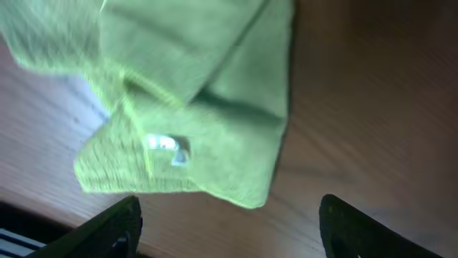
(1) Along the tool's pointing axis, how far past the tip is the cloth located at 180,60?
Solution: 114 mm
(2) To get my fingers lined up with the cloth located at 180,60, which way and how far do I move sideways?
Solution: Left: 37 mm
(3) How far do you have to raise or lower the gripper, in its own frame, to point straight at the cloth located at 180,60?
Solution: Up: 44 mm
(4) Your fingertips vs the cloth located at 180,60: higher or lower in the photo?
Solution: Lower
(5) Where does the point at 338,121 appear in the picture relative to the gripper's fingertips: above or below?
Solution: Above
